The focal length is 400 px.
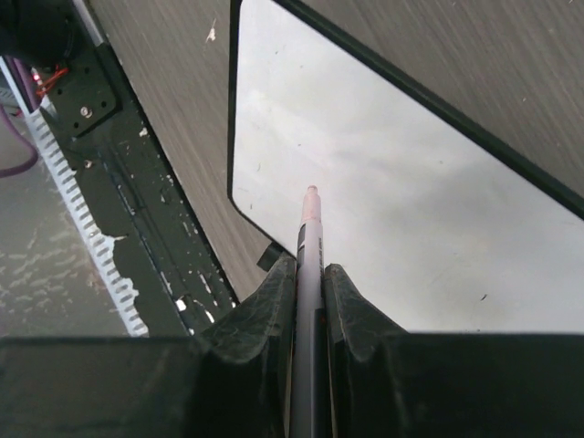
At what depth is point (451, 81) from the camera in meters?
0.317

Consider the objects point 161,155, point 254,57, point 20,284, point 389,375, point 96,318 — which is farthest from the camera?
point 20,284

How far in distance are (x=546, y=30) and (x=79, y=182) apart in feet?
1.500

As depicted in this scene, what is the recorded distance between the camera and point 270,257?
13.49 inches

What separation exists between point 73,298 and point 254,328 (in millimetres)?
433

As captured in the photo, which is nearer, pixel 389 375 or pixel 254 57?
pixel 389 375

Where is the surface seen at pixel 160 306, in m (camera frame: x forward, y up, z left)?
(0.413, -0.089, 0.134)

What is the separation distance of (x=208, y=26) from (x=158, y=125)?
0.350 ft

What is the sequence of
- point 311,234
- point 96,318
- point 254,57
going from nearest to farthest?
1. point 311,234
2. point 254,57
3. point 96,318

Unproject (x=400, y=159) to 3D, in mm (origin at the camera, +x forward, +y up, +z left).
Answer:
(183, 28, -51)

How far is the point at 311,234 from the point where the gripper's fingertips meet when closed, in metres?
0.014

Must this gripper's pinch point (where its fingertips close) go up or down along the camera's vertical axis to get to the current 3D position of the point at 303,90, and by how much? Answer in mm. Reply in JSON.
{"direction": "up", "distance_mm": 84}

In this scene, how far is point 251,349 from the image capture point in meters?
0.073

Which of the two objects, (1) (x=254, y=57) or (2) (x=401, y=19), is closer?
(1) (x=254, y=57)

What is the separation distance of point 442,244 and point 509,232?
3.9cm

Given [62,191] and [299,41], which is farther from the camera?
[62,191]

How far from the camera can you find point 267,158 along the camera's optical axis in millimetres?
262

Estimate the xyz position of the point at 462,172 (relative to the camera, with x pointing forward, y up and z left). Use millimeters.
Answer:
(164, 20, -73)

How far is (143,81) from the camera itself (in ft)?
1.336

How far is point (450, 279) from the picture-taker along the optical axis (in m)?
0.217

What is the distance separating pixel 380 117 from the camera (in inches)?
6.85

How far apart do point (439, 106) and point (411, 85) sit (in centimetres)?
1.4

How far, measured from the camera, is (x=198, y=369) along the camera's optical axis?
0.124 feet

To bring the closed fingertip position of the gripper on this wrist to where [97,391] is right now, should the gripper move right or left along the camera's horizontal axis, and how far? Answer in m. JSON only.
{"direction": "left", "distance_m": 0.022}

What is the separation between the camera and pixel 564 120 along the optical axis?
0.292m

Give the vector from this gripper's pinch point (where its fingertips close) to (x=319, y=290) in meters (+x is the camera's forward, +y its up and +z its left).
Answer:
(-0.025, -0.003, -0.002)

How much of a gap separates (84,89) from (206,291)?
0.795 ft
